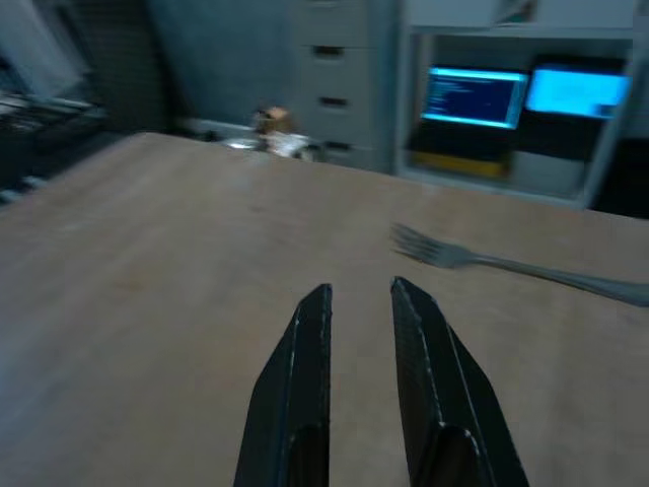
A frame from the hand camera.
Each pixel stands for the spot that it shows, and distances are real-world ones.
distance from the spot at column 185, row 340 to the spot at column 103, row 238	16 cm
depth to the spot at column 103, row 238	37 cm
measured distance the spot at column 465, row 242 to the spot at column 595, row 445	15 cm
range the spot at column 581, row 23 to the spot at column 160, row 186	93 cm
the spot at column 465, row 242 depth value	31 cm
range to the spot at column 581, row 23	87 cm
